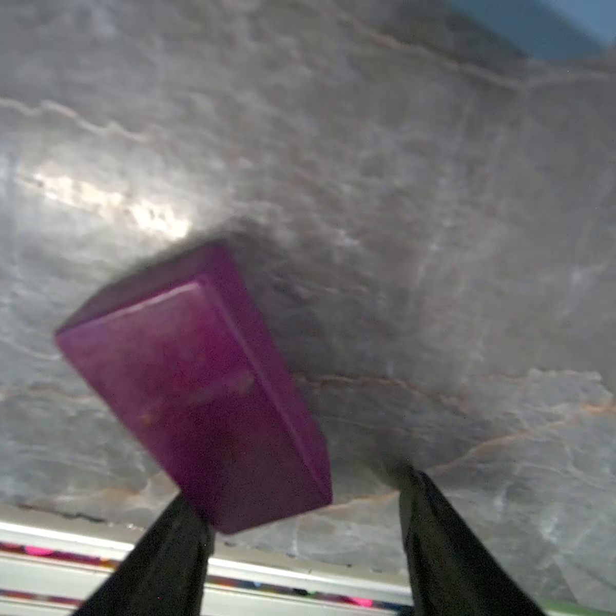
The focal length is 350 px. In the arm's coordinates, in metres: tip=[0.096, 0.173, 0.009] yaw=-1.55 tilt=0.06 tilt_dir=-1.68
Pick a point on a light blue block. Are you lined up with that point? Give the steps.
Light blue block: at (555, 29)
Spot straight below the gripper: (306, 485)
Error right in the image ≈ 0.030 m
Error up in the image ≈ 0.097 m
Image right, in the arm's axes = (cos(yaw), sin(yaw)) = (cos(-1.55), sin(-1.55)) = (0.021, -1.000)
Image up, in the arm's axes = (-sin(yaw), cos(yaw)) = (1.000, 0.021)
Move = error right · image right + error up · image up = 0.030 · (0.021, -1.000) + 0.097 · (1.000, 0.021) = (0.098, -0.028) m
Goal = tip + move = (0.096, 0.173) + (0.098, -0.028) = (0.194, 0.145) m
Length of the move = √(0.098² + (-0.028)²) = 0.102 m
Lined up (within 0.02 m)? 0.102 ≥ 0.02, so no
